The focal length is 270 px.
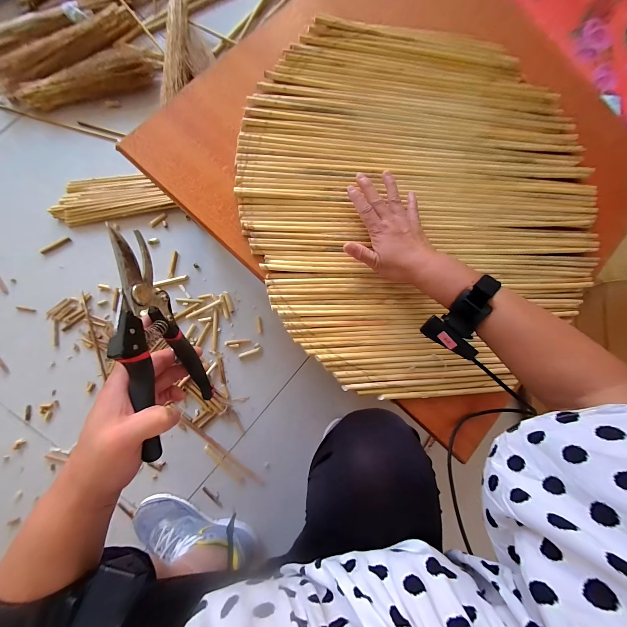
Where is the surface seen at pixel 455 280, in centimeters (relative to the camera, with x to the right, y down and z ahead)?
(17.2, -4.0, 32.5)

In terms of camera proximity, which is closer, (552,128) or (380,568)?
(380,568)

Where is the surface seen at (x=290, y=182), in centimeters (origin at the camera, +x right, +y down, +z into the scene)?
(-3.4, -19.5, 40.1)

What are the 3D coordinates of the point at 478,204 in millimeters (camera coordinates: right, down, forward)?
(269, -178, 437)

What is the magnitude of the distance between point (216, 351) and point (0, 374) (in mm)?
417

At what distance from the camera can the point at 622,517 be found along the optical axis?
0.179 m

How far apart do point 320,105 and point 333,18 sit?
141mm

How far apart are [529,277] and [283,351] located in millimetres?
496

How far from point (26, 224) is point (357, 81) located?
729 mm

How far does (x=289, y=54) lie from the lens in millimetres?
405

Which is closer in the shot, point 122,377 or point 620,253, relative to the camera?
point 122,377

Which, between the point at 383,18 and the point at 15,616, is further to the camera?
the point at 383,18

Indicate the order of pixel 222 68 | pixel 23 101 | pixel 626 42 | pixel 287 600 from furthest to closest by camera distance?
pixel 626 42 → pixel 23 101 → pixel 222 68 → pixel 287 600

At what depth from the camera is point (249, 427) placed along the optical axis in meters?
0.604

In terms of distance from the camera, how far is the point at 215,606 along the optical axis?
0.747ft

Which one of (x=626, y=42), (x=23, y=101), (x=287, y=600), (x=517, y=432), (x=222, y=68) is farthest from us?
(x=626, y=42)

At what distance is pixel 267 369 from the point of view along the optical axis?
24.44 inches

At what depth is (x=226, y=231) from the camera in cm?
39.1

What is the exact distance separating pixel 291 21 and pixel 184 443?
796 mm

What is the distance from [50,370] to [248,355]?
1.322ft

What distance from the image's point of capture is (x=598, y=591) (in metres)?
0.163

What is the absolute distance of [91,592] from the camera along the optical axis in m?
0.205

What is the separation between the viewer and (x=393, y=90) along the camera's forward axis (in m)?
0.433
